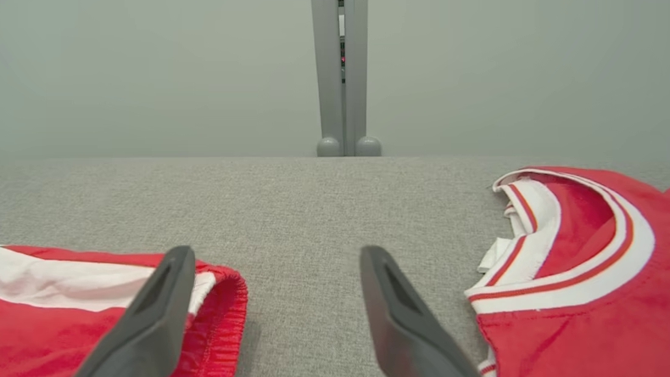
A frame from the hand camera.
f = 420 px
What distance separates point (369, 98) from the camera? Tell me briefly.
The camera is separated from point (369, 98) by 64.2 centimeters.
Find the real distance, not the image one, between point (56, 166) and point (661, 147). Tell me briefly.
Point (661, 147) lies at a distance from point (56, 166) of about 76.0 centimeters.
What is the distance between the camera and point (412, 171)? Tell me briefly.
The z-distance from the camera to point (412, 171) is 36.5 centimeters.
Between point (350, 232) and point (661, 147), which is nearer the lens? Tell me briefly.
Between point (350, 232) and point (661, 147), the nearer to the camera turns out to be point (350, 232).
